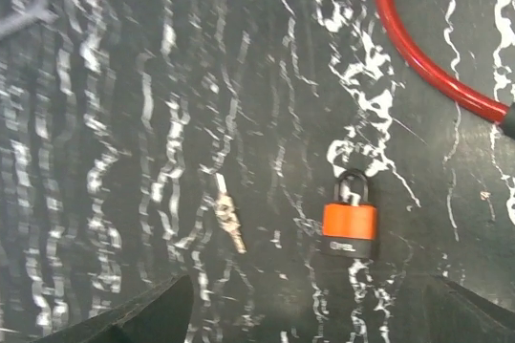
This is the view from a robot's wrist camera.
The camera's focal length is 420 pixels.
The distance from the fingertips to the padlock is 185 millimetres.
